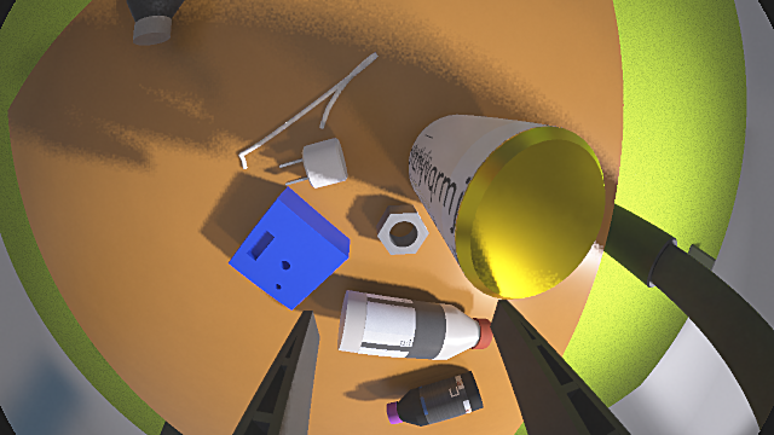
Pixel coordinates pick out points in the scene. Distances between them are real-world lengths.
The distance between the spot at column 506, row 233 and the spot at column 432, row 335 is 0.136 m.
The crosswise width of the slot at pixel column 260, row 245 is 0.009 m.
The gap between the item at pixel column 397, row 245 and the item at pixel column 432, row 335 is 0.039 m.
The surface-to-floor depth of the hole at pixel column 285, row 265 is 0.006 m.
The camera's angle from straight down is 23°.
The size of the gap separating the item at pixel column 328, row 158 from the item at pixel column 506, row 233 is 0.042 m.
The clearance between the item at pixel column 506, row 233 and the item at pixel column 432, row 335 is 0.075 m.
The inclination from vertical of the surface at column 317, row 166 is 89°.
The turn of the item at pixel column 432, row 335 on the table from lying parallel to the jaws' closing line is 16°.
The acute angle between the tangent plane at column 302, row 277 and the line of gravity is 90°.
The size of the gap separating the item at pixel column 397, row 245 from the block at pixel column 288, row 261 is 0.023 m.
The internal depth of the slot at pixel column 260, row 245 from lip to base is 0.005 m.
